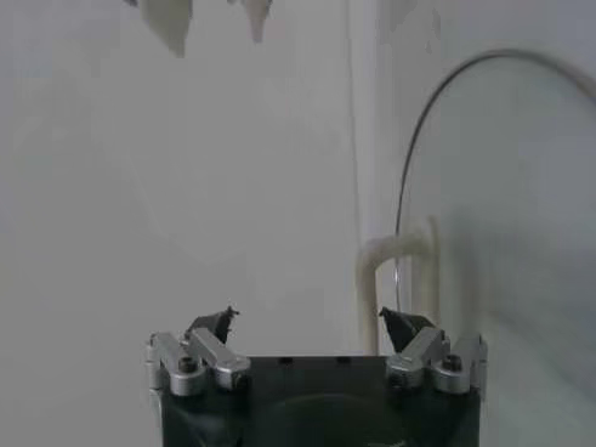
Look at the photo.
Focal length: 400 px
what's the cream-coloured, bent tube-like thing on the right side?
looks like a handle
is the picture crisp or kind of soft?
kind of soft and a bit grainy
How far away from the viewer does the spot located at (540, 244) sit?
18.8 cm
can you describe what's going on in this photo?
a dark gripper with silver metal joints reaches in from the bottom, facing a plain pale grey surface. to the right there's a cream-coloured bent handle and a thin dark curved line arcing over a pale, shiny-looking area. a couple of pale pointed shapes poke in at the top left.
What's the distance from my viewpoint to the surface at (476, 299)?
25.0 cm
